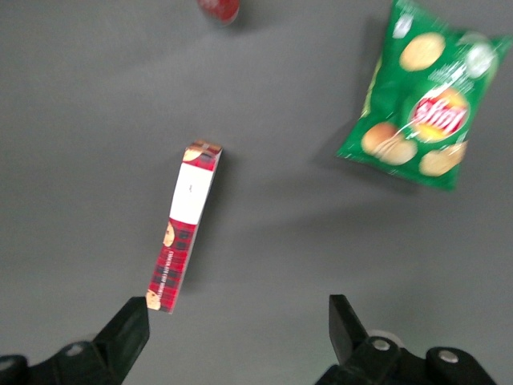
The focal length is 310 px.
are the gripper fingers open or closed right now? open
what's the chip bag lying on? a plain grey surface
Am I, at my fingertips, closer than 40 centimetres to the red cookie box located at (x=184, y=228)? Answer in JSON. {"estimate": true}
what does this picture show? A black two-finger gripper over a grey surface with a green Lay's bag, a slim red plaid box with cookies pictured on it, and part of a red object at the top edge.
